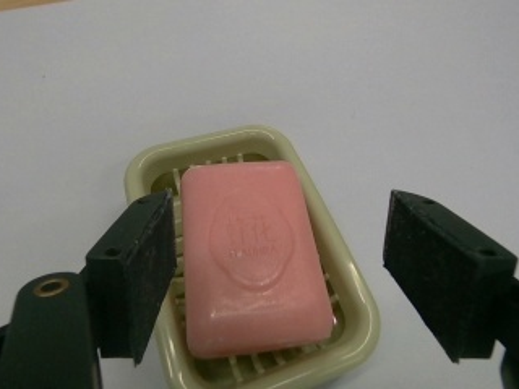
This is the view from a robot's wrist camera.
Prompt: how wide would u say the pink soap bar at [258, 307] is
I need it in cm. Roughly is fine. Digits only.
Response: 5

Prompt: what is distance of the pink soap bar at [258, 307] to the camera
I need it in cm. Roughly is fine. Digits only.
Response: 12

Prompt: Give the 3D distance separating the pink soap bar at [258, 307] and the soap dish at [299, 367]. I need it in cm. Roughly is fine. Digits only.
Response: 3

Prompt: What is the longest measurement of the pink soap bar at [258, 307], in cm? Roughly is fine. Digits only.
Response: 8

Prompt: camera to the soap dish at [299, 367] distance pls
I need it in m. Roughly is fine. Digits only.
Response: 0.13

